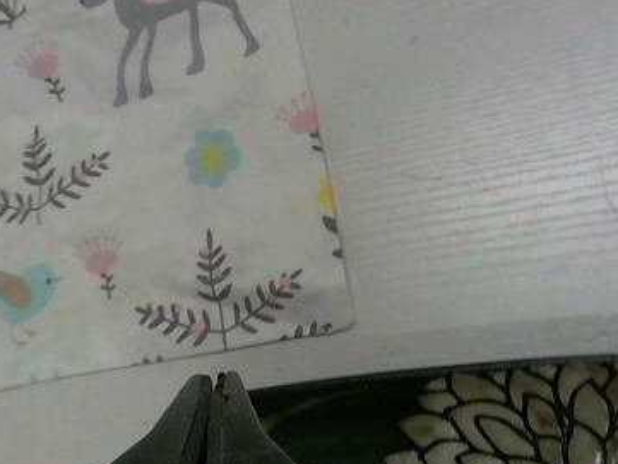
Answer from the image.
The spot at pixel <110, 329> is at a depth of 28.4 centimeters.
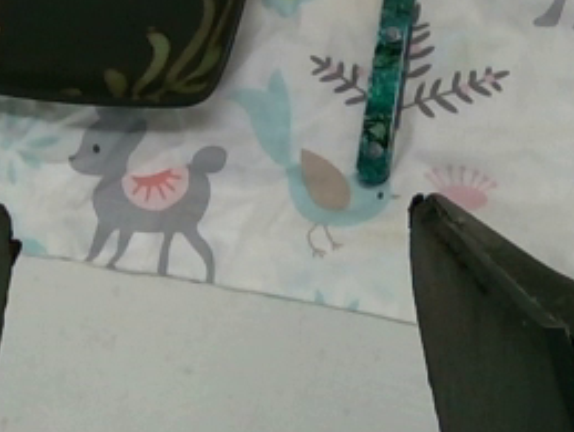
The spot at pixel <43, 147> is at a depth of 37.2 centimeters.
